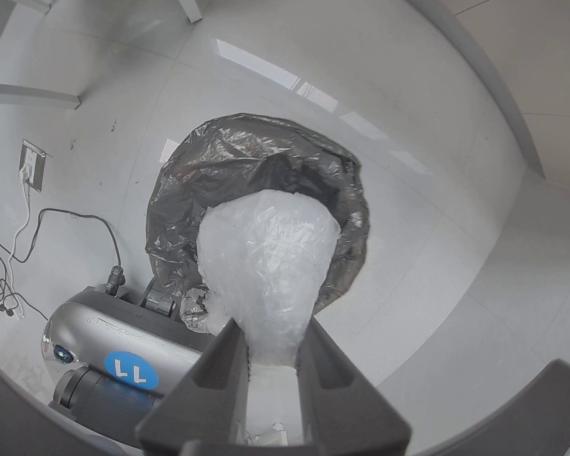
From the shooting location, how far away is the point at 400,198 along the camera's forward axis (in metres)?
0.50

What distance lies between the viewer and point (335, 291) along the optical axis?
23.9 cm

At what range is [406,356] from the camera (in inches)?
33.04

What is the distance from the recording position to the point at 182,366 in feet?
0.93

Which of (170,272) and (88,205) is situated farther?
(88,205)

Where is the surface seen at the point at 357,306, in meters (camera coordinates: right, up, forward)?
(0.228, -0.249, 0.620)

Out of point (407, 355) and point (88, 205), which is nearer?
point (88, 205)

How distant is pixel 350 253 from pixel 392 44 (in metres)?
0.50

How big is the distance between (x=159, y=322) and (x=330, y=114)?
0.52 metres

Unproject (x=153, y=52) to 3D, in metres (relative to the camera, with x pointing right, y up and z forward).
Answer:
(-0.265, 0.353, 0.275)

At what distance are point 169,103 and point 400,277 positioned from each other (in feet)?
2.54

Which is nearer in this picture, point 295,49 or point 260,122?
point 260,122

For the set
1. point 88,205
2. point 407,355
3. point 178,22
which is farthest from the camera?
point 407,355

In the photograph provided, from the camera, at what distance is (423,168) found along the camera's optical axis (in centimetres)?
47.6

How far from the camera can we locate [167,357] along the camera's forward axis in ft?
0.90

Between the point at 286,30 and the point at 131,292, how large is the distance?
742 millimetres

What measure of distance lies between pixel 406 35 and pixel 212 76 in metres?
0.48

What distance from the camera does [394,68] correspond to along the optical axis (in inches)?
14.39

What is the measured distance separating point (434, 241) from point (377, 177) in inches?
12.64

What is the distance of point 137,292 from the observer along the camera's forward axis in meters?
0.47

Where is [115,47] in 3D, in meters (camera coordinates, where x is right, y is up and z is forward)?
(-0.362, 0.381, 0.246)

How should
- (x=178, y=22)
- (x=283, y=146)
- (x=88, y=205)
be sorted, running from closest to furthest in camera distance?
(x=283, y=146)
(x=178, y=22)
(x=88, y=205)

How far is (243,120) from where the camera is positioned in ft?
0.57
